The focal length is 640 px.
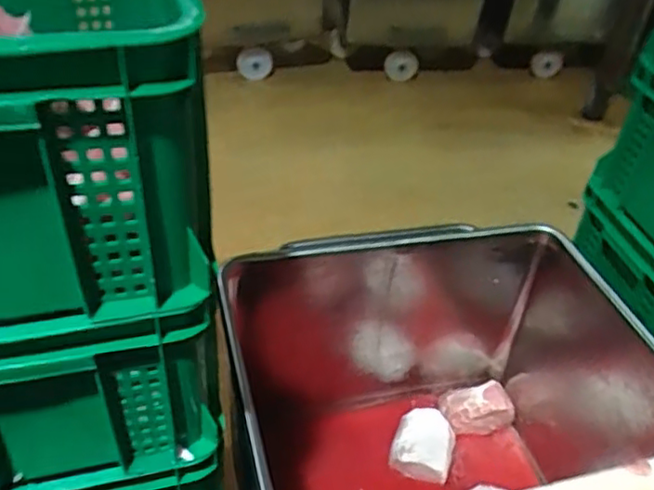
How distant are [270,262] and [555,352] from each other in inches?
28.19

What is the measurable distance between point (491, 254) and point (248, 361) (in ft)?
1.800

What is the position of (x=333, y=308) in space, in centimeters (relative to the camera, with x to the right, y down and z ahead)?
(1.4, 12.9, 129.9)

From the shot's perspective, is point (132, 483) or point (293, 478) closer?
point (132, 483)

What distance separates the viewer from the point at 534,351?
1469 mm

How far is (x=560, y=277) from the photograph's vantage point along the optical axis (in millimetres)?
1301

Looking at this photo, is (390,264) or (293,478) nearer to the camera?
(390,264)

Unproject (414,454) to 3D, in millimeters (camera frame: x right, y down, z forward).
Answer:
(187, 445, 1364)

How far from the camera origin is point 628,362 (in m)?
1.358

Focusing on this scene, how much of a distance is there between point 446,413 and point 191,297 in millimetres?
1041

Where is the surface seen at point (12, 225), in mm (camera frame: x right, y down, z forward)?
(-242, -15, 494)

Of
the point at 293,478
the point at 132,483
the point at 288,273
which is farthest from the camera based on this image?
the point at 293,478

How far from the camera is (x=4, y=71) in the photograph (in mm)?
407

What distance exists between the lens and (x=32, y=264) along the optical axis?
20.62 inches

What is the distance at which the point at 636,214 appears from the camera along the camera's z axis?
118.2 cm

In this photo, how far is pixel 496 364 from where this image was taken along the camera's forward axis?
1519 millimetres

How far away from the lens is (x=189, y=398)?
0.708 meters

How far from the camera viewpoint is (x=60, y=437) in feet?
2.236

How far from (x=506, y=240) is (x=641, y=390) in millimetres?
365

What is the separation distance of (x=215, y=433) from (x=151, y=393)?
115 mm

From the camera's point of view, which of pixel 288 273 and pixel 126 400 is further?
pixel 288 273

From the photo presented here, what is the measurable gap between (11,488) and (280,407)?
76.2 centimetres

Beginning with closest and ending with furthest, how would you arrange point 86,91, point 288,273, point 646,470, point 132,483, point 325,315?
1. point 86,91
2. point 646,470
3. point 132,483
4. point 288,273
5. point 325,315
